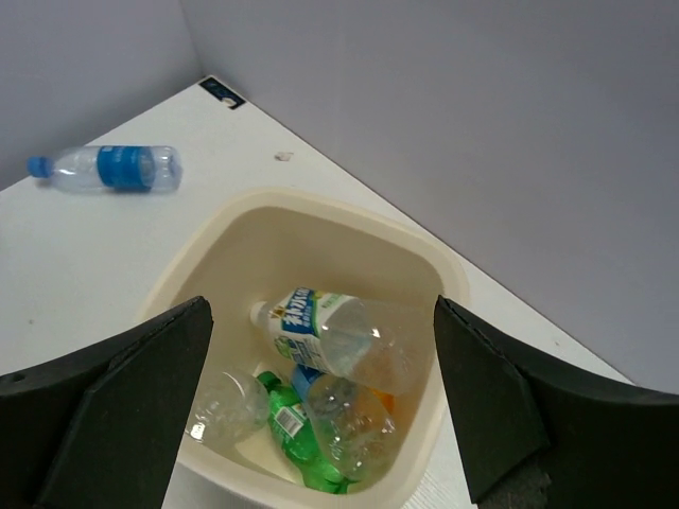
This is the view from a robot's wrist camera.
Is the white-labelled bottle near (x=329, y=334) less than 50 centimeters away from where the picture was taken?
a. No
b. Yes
b. Yes
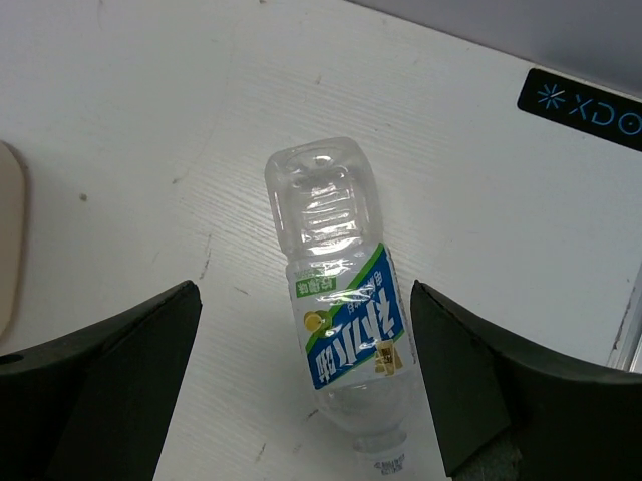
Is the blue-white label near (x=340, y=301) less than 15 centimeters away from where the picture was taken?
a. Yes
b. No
b. No
